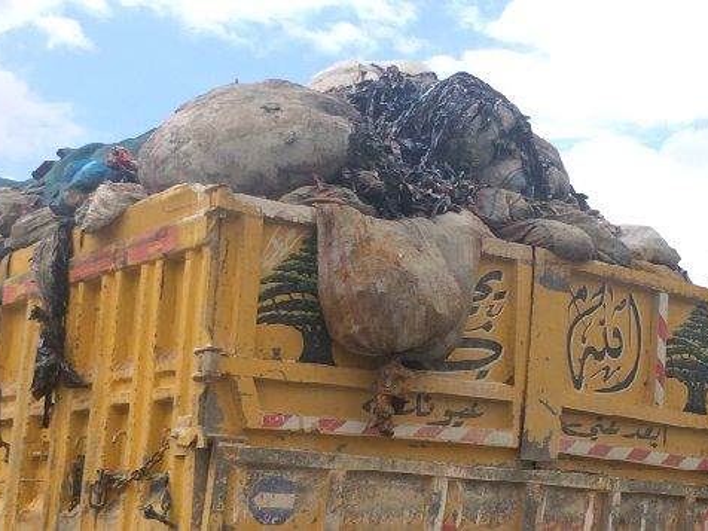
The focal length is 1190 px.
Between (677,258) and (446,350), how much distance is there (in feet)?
5.76

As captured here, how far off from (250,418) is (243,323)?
0.30 meters

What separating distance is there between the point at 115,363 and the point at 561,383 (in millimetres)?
1665

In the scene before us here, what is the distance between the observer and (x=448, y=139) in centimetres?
546

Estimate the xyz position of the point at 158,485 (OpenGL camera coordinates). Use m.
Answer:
(-0.63, -0.71, -3.86)

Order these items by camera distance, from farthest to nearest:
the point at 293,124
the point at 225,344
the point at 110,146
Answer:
the point at 110,146 > the point at 293,124 > the point at 225,344

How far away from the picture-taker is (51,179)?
584 cm

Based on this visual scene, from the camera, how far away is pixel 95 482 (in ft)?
13.8

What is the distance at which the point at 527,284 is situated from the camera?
4.45m

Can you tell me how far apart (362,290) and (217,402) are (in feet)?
1.89

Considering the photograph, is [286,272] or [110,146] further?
[110,146]

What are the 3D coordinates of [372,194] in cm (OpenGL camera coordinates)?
(7, 27, -452)

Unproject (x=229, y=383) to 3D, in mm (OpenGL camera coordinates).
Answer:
(-388, -367, -3743)

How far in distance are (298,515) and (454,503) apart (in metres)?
0.64

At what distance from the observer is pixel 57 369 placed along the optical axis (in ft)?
15.1

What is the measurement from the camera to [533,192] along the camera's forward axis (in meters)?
5.56

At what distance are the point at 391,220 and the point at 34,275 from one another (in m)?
1.58

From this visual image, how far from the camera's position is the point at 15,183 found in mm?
6364

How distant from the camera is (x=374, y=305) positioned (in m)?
3.83

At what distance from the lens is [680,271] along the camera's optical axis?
5.47 meters

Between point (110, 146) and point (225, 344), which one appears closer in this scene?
point (225, 344)

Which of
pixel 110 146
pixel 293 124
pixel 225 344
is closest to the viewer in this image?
pixel 225 344
